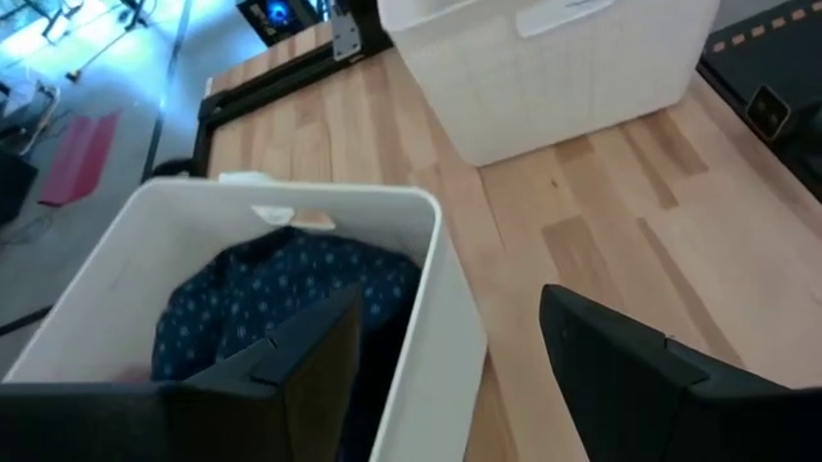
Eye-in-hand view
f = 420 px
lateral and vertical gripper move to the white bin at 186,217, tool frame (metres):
0.211 to the left; 0.054 down
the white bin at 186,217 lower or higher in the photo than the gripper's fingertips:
higher
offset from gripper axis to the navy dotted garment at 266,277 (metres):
0.101 to the left; 0.055 down
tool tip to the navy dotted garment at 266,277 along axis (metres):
0.131
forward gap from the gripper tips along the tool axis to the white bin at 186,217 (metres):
0.249
